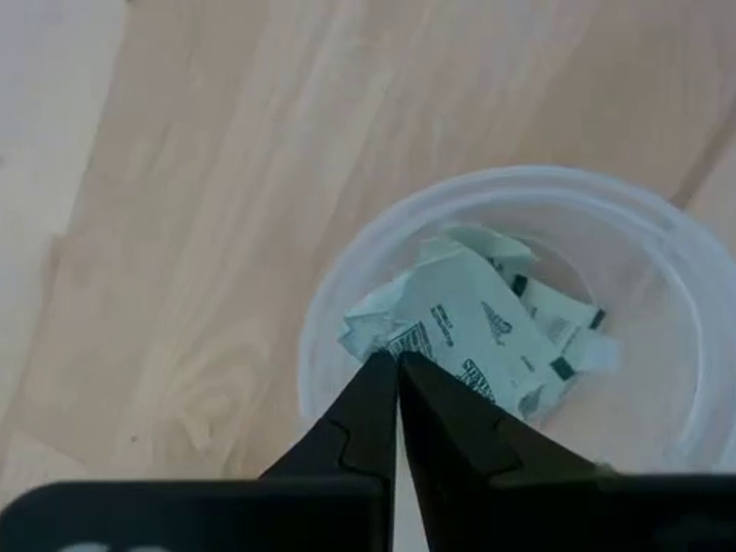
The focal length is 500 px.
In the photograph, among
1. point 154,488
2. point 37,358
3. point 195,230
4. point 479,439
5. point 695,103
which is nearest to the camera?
point 154,488

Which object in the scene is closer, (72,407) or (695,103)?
(695,103)

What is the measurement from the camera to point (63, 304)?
0.631ft

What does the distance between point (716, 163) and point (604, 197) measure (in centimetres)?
3.2

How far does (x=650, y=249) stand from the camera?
0.511 feet

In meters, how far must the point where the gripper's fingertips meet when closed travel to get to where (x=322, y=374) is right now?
0.075

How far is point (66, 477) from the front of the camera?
0.210 metres

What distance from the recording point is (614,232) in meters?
0.156

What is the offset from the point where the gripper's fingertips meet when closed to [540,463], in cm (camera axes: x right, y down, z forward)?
(1.6, 0.3, -4.8)

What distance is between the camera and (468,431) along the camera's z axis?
70 mm

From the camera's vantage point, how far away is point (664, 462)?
0.169m

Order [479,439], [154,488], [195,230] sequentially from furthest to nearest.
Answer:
[195,230] > [479,439] > [154,488]

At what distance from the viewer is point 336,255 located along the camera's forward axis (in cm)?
17.1

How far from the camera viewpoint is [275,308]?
7.04 inches

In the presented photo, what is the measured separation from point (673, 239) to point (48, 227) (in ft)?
0.720

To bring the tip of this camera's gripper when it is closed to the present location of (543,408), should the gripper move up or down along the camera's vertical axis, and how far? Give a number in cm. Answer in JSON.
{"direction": "down", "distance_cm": 2.3}

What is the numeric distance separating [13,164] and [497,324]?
18.6cm

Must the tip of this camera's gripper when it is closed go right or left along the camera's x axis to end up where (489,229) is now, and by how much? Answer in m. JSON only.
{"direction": "right", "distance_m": 0.033}

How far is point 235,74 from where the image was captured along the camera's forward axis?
0.164 metres

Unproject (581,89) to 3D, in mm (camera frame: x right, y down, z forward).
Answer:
(63, -55, 150)

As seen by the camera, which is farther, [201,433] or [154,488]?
[201,433]

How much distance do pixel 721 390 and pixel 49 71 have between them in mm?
253

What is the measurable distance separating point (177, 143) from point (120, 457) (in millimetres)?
133

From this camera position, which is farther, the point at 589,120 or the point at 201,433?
the point at 201,433

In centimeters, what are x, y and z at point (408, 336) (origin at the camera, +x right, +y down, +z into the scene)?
(0.9, 1.3, 10.9)

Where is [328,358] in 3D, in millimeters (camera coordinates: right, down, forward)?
(-14, 29, 178)
